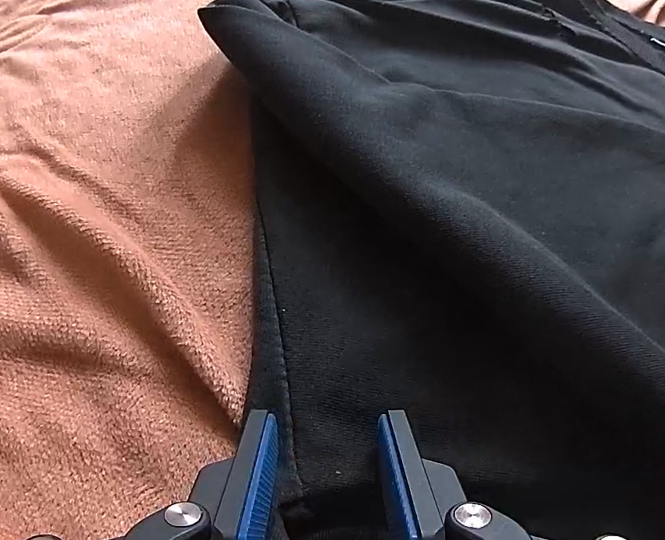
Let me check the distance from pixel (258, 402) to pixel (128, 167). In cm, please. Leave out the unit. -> 11.2
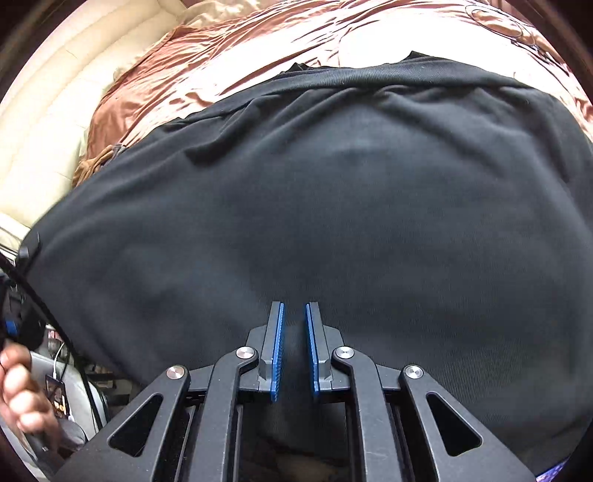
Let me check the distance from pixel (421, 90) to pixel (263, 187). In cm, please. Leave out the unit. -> 18.2
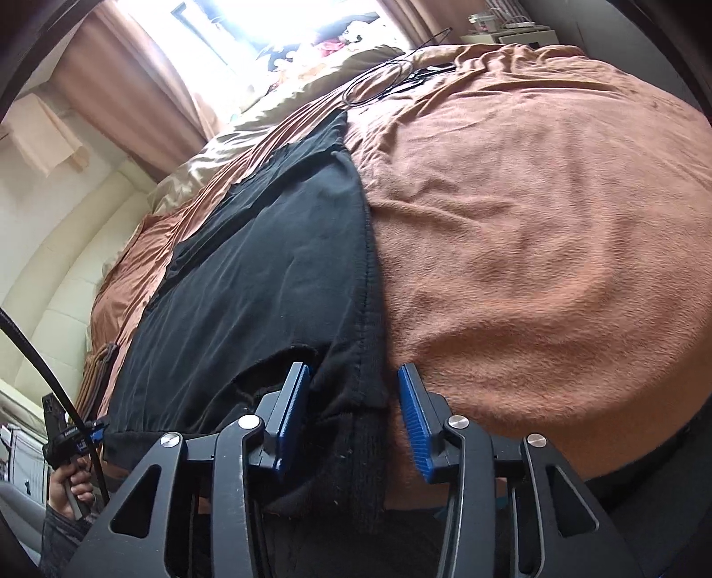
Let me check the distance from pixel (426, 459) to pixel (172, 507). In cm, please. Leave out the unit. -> 6.9
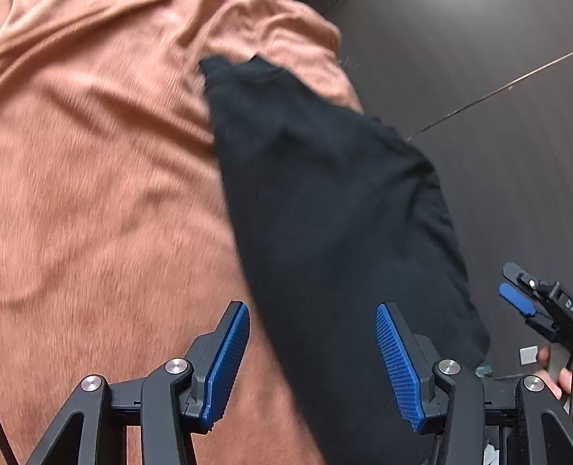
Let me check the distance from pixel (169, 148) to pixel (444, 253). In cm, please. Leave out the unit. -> 28.4
